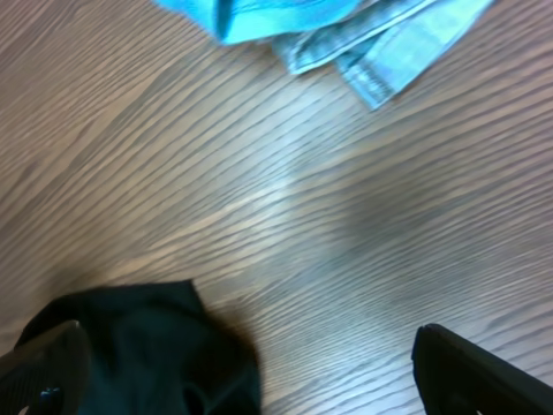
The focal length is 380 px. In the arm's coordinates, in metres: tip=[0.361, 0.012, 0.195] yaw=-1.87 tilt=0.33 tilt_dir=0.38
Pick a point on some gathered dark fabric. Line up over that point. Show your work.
Gathered dark fabric: at (173, 367)
Spot straight below the gripper: (306, 206)
Offset right in the image ≈ -0.094 m
Offset up in the image ≈ -0.122 m
Image right, in the arm's axes = (cos(yaw), sin(yaw)) = (cos(-1.87), sin(-1.87)) = (-0.295, -0.956)
Image up, in the arm's axes = (-sin(yaw), cos(yaw)) = (0.956, -0.295)
Move = offset right * image right + offset up * image up = -0.094 * (-0.295, -0.956) + (-0.122) * (0.956, -0.295) = (-0.089, 0.126) m
New position = tip + move = (0.361, 0.012) + (-0.089, 0.126) = (0.272, 0.138) m
Distance to move = sqrt((-0.089)^2 + 0.126^2) = 0.154 m
Lined up to begin with (within 0.02 m)? 0.154 >= 0.02, so no
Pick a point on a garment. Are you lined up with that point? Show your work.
Garment: at (383, 45)
Spot straight below the gripper: (306, 206)
Offset right in the image ≈ 0.047 m
Offset up in the image ≈ 0.109 m
Image right, in the arm's axes = (cos(yaw), sin(yaw)) = (cos(-1.87), sin(-1.87)) = (-0.295, -0.956)
Image up, in the arm's axes = (-sin(yaw), cos(yaw)) = (0.956, -0.295)
Move = offset right * image right + offset up * image up = 0.047 * (-0.295, -0.956) + 0.109 * (0.956, -0.295) = (0.090, -0.077) m
New position = tip + move = (0.361, 0.012) + (0.090, -0.077) = (0.451, -0.065) m
Distance to move = sqrt(0.090^2 + (-0.077)^2) = 0.118 m
Lined up (within 0.02 m)? 0.118 >= 0.02, so no
